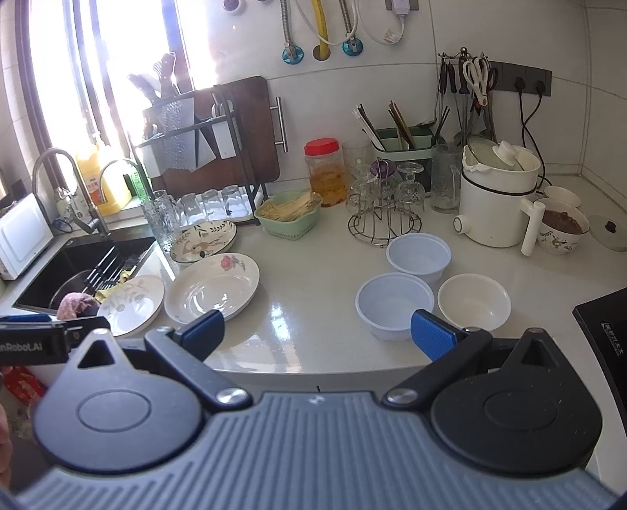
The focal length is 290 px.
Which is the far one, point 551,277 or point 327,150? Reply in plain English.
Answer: Of the two, point 551,277 and point 327,150, the farther is point 327,150.
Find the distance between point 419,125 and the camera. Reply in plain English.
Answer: The camera sees point 419,125 at a depth of 0.689 metres.
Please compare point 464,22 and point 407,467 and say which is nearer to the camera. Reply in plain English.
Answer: Point 464,22 and point 407,467 differ in depth, and the closer of them is point 407,467.
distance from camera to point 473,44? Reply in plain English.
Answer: The camera is separated from point 473,44 by 0.572 metres.
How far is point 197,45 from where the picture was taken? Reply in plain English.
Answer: By my estimate, point 197,45 is 0.619 metres from the camera.
